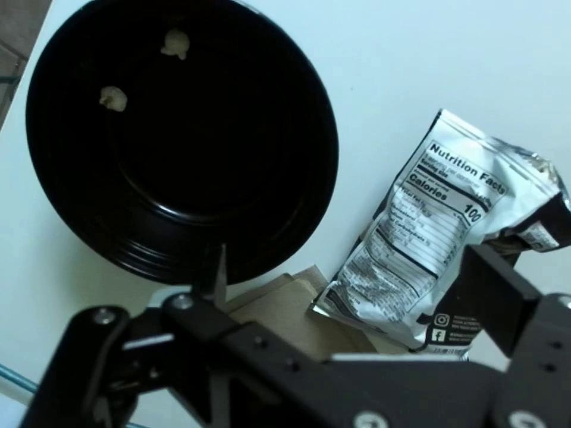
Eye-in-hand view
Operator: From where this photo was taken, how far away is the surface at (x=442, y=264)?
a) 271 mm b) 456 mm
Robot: a) 271 mm
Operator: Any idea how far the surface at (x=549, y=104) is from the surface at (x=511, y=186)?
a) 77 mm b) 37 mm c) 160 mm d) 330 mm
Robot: a) 77 mm
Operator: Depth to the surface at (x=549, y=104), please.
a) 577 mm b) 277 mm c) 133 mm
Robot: b) 277 mm
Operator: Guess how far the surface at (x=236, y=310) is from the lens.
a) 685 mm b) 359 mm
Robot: b) 359 mm
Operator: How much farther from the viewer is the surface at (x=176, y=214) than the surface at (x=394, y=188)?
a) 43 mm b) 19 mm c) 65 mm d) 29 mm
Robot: a) 43 mm
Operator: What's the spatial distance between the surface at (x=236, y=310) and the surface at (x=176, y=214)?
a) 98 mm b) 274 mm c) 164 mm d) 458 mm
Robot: a) 98 mm
